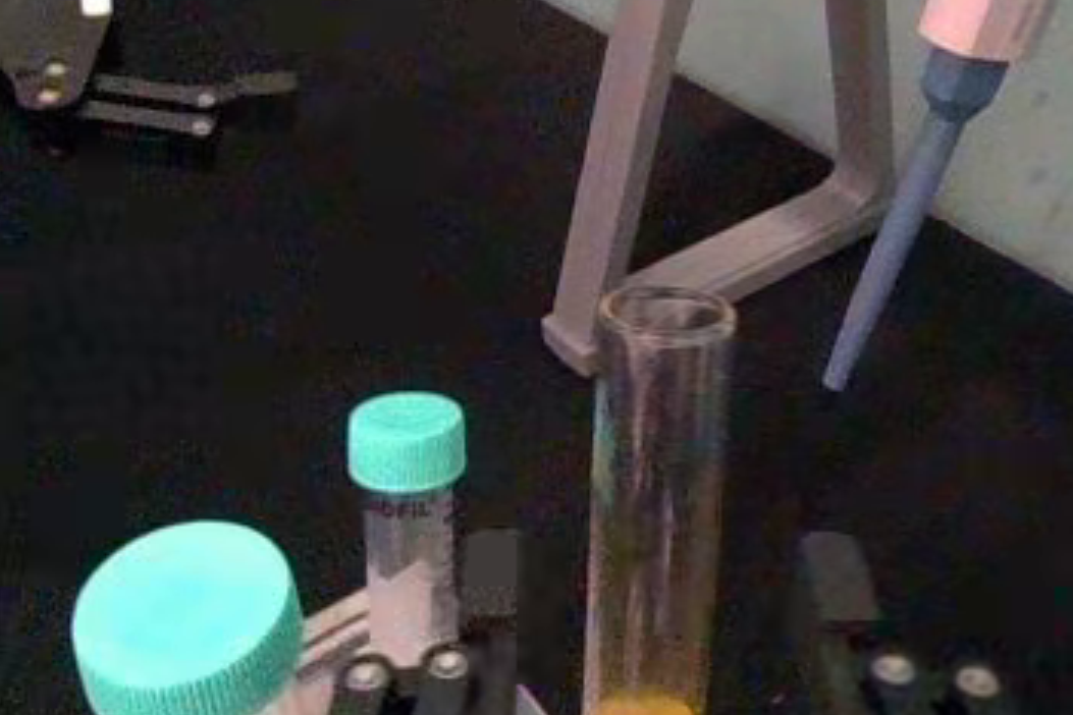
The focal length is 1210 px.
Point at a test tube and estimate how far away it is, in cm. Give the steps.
Pixel: (408, 438)
Endpoints: (365, 528), (453, 528)
Span in the image = 453 - 365 = 88 px
True span ≈ 1.6 cm
Depth = focal length · true span / span in the image = 1210 · 1.6 / 88 = 22.0 cm
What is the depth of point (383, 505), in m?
0.220
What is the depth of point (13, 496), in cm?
36.1
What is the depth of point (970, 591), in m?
0.342
